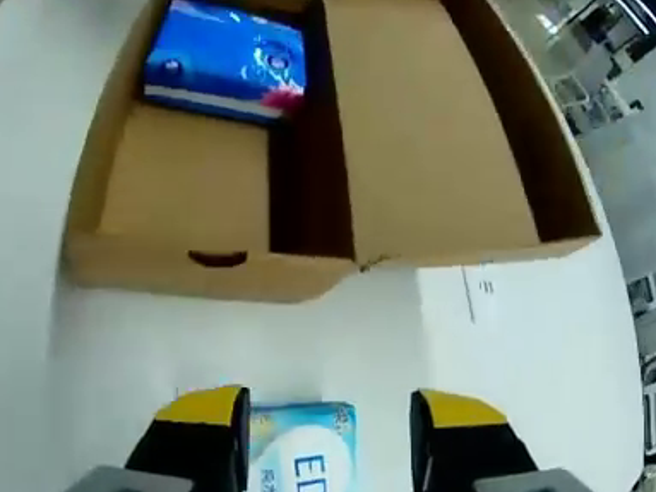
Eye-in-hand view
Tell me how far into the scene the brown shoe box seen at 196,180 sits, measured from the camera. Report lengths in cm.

27.0 centimeters.

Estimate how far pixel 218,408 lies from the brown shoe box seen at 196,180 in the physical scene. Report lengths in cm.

21.8 centimeters.

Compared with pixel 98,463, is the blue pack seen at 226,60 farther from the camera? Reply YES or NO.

YES.

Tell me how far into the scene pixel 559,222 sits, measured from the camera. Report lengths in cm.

21.8 centimeters.

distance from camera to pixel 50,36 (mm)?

243 millimeters.

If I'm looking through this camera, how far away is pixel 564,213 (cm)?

21.5 centimeters.

